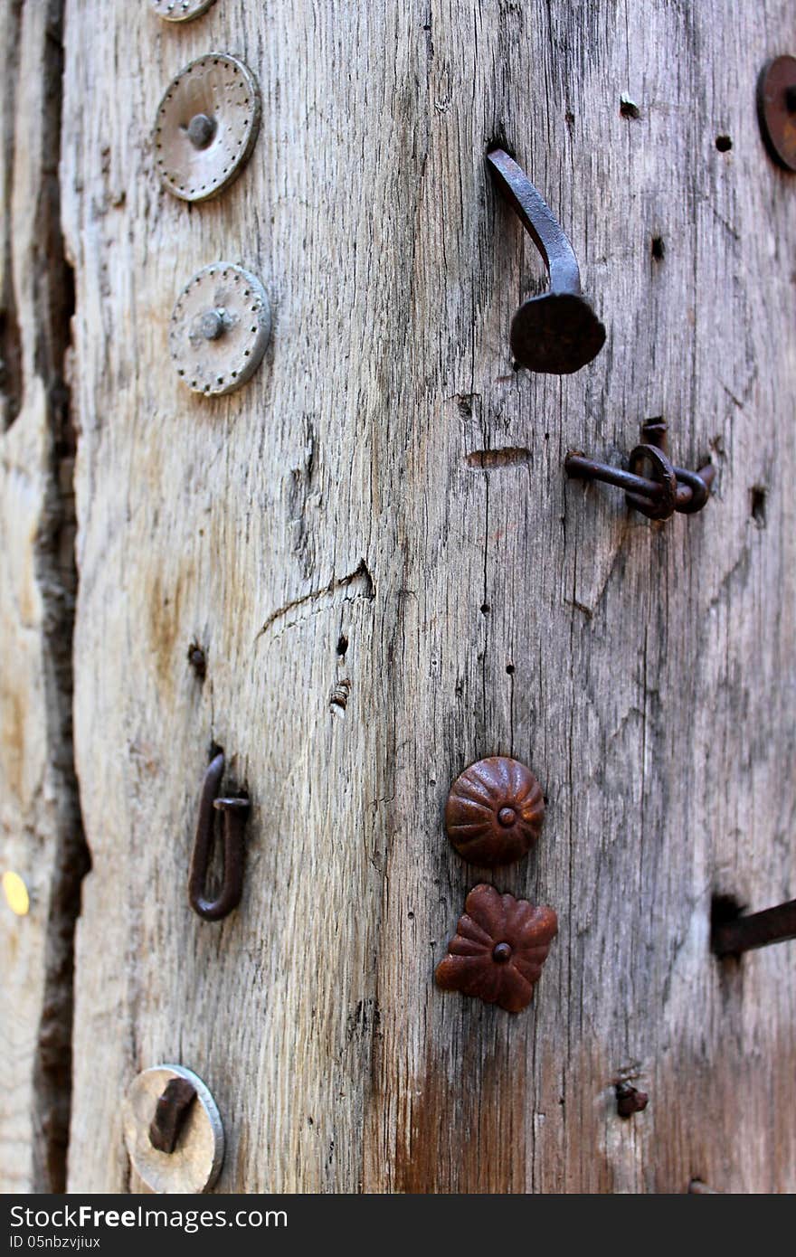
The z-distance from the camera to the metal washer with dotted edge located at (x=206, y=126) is 42 cm.
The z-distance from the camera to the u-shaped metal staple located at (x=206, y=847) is 41 cm.
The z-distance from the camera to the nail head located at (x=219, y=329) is 42 cm.
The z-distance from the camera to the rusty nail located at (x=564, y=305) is 35 cm.
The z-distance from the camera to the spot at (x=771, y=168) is 44 cm.
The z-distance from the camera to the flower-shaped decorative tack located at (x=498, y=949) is 38 cm.
